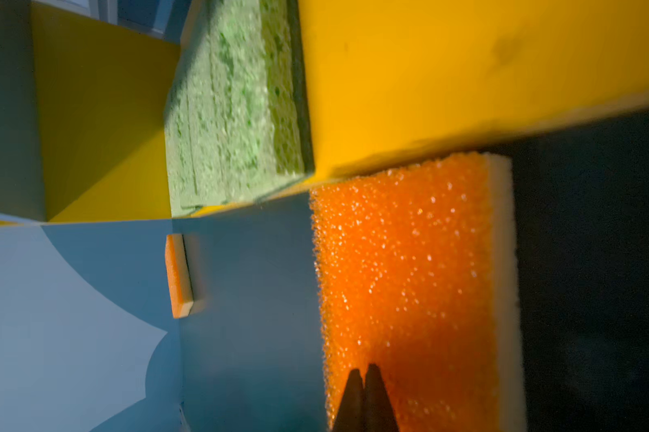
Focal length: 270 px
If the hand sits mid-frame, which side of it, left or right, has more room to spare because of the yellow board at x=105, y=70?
right
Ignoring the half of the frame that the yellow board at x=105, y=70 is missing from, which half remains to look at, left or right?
left
